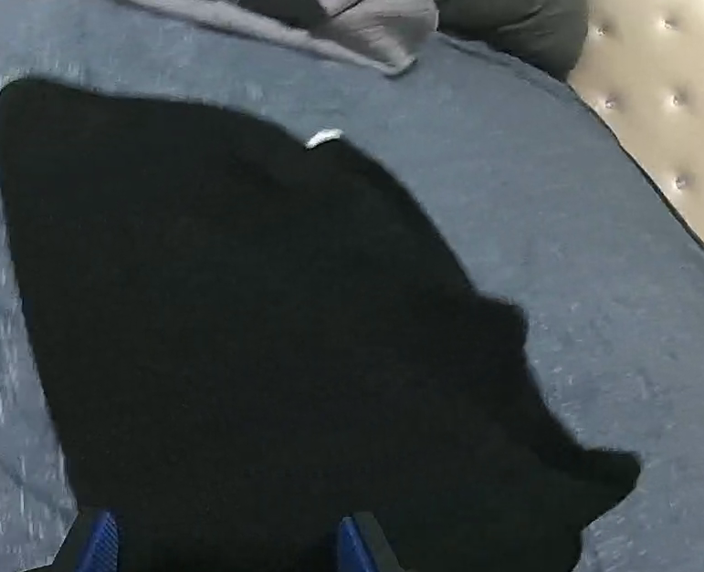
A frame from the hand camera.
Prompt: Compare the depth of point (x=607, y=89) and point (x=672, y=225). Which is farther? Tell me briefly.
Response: Probably point (x=607, y=89).

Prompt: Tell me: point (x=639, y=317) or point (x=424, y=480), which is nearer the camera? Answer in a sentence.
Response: Point (x=424, y=480) is closer.

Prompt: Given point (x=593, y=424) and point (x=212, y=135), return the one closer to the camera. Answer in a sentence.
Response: Point (x=212, y=135) is nearer the lens.

